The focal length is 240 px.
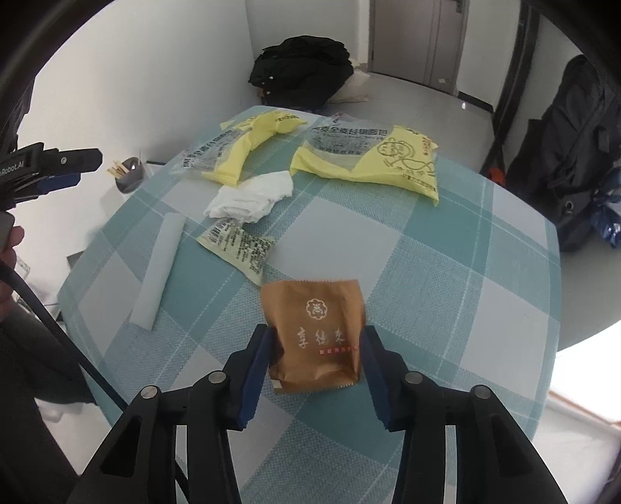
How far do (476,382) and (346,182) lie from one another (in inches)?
7.10

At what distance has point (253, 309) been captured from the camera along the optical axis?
5.67 inches

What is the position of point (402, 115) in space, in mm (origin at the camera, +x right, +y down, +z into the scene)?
(501, -897, 1117)

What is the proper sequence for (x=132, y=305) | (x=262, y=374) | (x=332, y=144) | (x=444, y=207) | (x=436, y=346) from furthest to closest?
(x=332, y=144)
(x=444, y=207)
(x=132, y=305)
(x=436, y=346)
(x=262, y=374)

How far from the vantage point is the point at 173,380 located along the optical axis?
12.1 centimetres

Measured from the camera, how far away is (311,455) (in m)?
0.100

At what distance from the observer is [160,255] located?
0.515ft

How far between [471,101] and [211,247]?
93.44 inches

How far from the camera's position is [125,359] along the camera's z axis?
0.415 feet

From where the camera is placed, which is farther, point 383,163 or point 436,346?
point 383,163

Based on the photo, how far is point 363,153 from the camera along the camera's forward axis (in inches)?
7.43

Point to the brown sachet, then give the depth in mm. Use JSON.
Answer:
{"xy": [315, 335], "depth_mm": 119}

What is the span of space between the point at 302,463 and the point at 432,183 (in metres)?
0.212

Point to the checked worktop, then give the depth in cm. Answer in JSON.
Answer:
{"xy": [446, 271], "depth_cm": 14.9}

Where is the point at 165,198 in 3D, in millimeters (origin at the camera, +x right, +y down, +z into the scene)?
(-154, -73, 202)

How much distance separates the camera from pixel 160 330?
13.8cm

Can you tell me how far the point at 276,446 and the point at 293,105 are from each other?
3.595ft

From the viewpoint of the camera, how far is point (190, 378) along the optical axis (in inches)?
4.83

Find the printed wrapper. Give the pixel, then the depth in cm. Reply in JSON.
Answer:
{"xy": [236, 244], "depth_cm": 15.4}

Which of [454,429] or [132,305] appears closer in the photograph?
[454,429]
